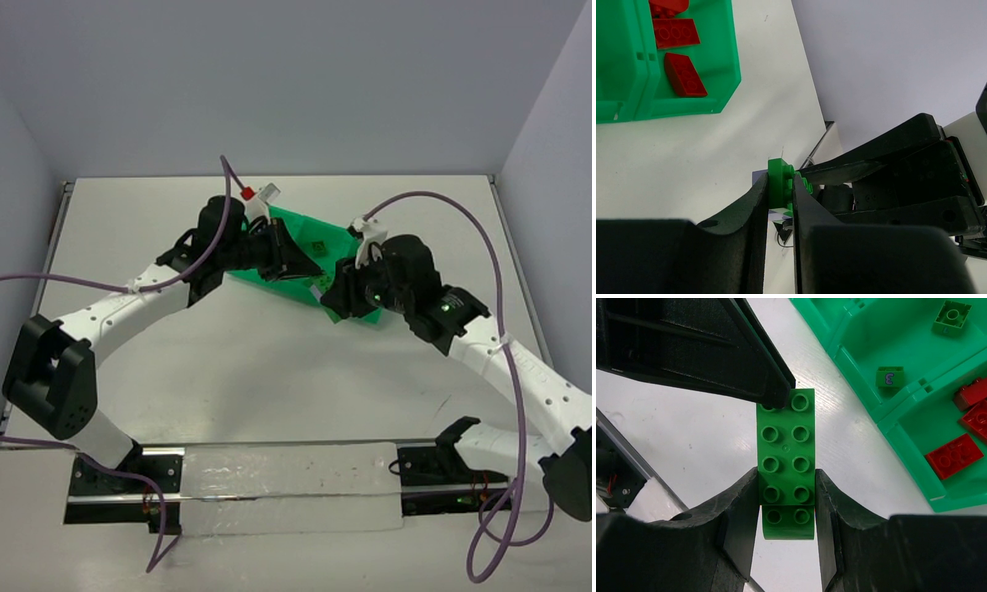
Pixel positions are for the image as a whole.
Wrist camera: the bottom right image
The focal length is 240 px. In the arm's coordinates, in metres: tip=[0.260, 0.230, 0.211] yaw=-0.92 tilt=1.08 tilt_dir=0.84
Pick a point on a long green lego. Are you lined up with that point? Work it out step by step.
Long green lego: pixel (785, 436)
Going straight down, the gripper lands at: (787, 473)
Error right in the picture: about 0.011 m
Error up in the picture: about 0.017 m
Picture right, in the arm's axes = (cos(yaw), sin(yaw)) = (cos(-0.92), sin(-0.92)) = (0.606, -0.796)
Picture up, in the arm's axes = (-sin(yaw), cos(yaw)) = (0.796, 0.606)
Move = error right * picture right + error up * picture up = 0.011 * (0.606, -0.796) + 0.017 * (0.796, 0.606) = (0.020, 0.002) m
Target = tip + move = (0.260, 0.230) + (0.020, 0.002) = (0.280, 0.232) m
Distance to move = sqrt(0.020^2 + 0.002^2) = 0.02010 m
Lined up (within 0.02 m)? 0.02010 >= 0.02, so no
